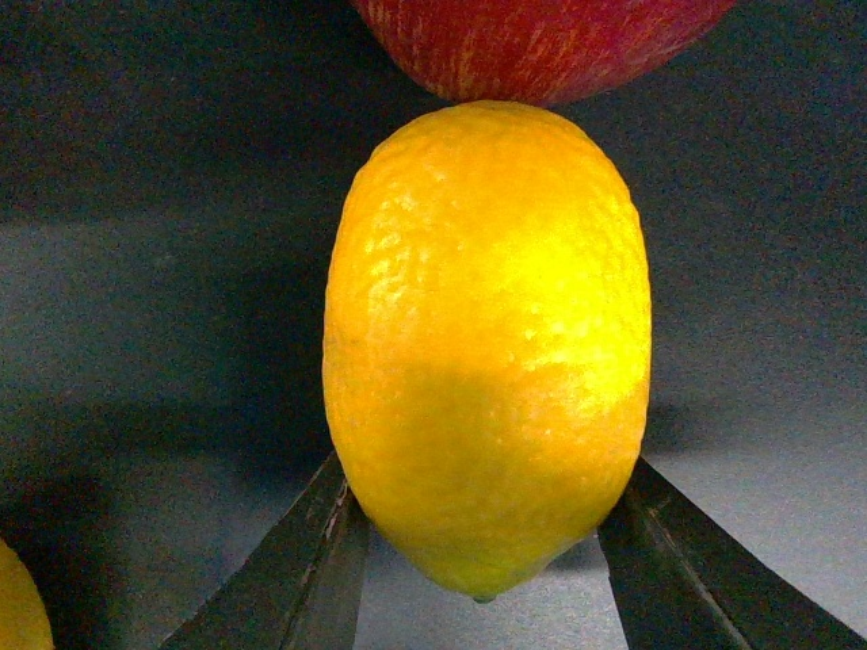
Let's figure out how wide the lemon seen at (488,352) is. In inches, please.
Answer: 1.8
